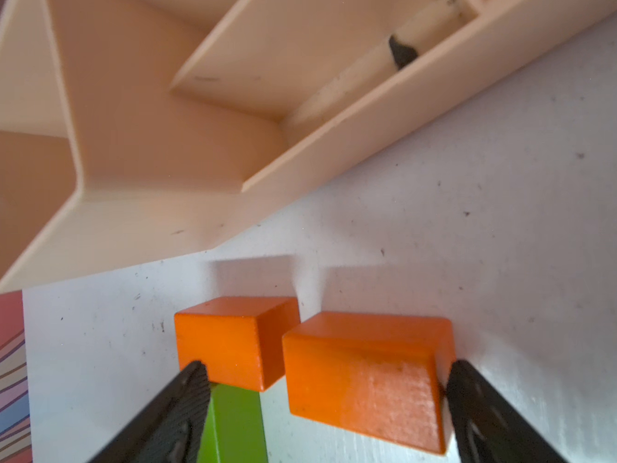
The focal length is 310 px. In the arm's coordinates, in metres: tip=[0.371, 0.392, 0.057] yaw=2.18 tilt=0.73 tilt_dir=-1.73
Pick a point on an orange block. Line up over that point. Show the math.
Orange block: pixel (366, 365)
Going straight down, the gripper lands at: (356, 359)
Offset right in the picture ≈ 0.004 m
Offset up in the picture ≈ -0.001 m
Picture right, in the arm's axes = (cos(yaw), sin(yaw)) = (cos(2.18), sin(2.18)) = (-0.572, 0.820)
Picture up, in the arm's axes = (-sin(yaw), cos(yaw)) = (-0.820, -0.572)
Move = offset right × picture right + offset up × picture up = 0.004 × (-0.572, 0.820) + (-0.001) × (-0.820, -0.572) = (-0.001, 0.004) m
Target = tip + move = (0.371, 0.392) + (-0.001, 0.004) = (0.370, 0.396) m
Length of the move = √((-0.001)² + 0.004²) = 0.004 m
Lined up before the move (within 0.02 m)? 0.004 < 0.02, so yes
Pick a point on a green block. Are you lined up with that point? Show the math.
Green block: pixel (233, 439)
Going straight down, the gripper lands at: (356, 359)
Offset right in the picture ≈ -0.073 m
Offset up in the picture ≈ -0.060 m
Picture right, in the arm's axes = (cos(yaw), sin(yaw)) = (cos(2.18), sin(2.18)) = (-0.572, 0.820)
Picture up, in the arm's axes = (-sin(yaw), cos(yaw)) = (-0.820, -0.572)
Move = offset right × picture right + offset up × picture up = -0.073 × (-0.572, 0.820) + (-0.060) × (-0.820, -0.572) = (0.091, -0.026) m
Target = tip + move = (0.371, 0.392) + (0.091, -0.026) = (0.462, 0.366) m
Length of the move = √(0.091² + (-0.026)²) = 0.095 m
Lined up (within 0.02 m)? 0.095 ≥ 0.02, so no
